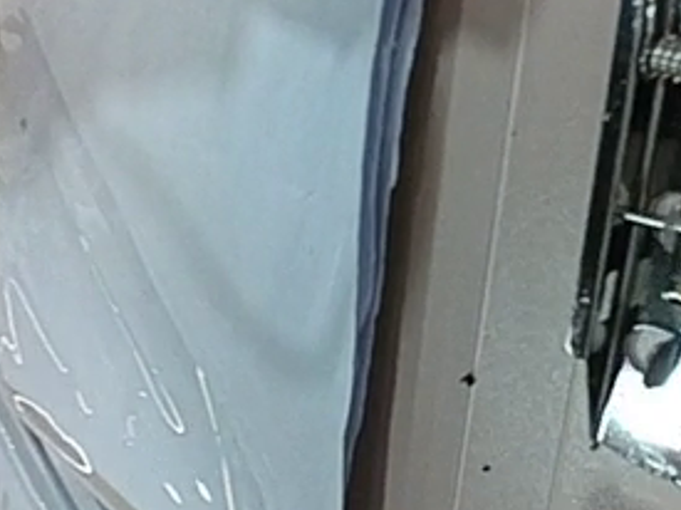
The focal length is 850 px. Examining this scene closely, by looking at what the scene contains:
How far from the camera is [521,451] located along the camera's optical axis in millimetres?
148

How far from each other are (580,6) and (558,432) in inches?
2.85

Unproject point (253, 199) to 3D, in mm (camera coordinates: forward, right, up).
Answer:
(185, -19, 12)

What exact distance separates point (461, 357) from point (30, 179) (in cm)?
18.4

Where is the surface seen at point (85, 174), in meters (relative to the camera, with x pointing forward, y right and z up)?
(0.245, -0.077, 0.023)

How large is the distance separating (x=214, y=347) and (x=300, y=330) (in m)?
0.04

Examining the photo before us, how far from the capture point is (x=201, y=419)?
0.716ft

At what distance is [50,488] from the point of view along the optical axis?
31.9 centimetres

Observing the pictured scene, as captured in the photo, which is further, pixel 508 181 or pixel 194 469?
pixel 194 469

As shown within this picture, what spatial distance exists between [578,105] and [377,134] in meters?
0.04

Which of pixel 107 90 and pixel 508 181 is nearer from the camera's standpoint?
pixel 508 181

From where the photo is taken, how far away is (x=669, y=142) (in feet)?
0.36

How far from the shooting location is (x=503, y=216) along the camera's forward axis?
0.14 metres

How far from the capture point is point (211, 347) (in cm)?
20.8

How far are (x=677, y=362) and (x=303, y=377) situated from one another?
8.8 centimetres

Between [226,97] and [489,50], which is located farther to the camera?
[226,97]

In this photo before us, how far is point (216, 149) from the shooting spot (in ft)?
0.63

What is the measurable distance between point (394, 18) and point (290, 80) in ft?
0.10

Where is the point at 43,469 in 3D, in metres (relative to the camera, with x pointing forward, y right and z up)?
(0.321, -0.121, -0.085)

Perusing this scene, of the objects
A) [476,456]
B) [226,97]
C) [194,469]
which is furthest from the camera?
[194,469]

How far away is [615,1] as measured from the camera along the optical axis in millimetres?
121

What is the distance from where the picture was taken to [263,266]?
0.610 ft

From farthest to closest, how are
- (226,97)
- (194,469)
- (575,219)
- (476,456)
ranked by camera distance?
(194,469) → (226,97) → (476,456) → (575,219)
